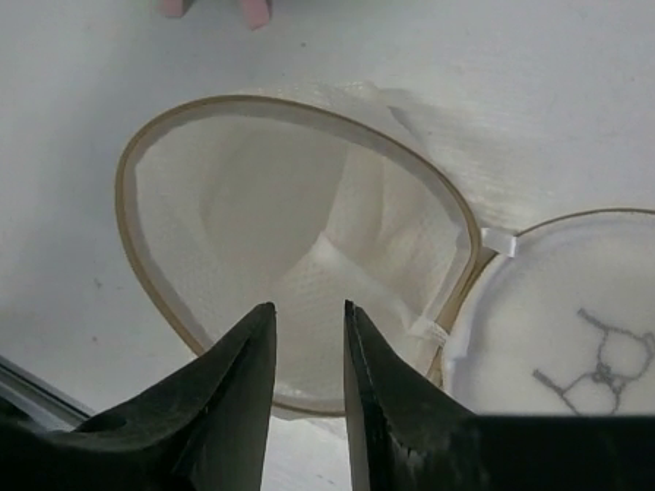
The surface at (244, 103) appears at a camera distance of 0.237 m.
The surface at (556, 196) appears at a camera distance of 0.295 m.
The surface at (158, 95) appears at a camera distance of 0.423 m.
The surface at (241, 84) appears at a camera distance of 0.393 m.
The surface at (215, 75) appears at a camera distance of 0.404 m.
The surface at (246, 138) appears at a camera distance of 0.256 m.
